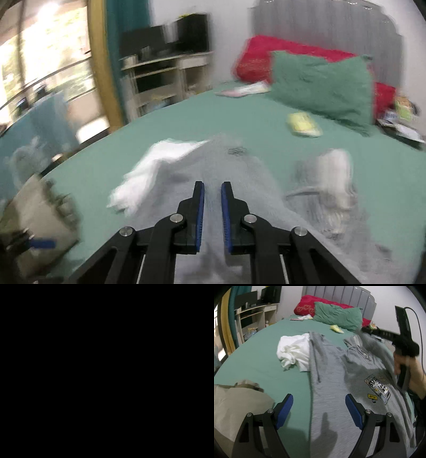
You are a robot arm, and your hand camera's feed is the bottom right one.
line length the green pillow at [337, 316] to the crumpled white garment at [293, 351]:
81.0 centimetres
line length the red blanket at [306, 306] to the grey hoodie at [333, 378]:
113.4 centimetres
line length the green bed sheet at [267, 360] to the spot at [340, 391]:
29.0 centimetres
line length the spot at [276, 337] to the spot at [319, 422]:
49.0 centimetres
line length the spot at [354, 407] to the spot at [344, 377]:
19.4 centimetres
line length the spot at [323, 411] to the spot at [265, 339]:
48.5 centimetres
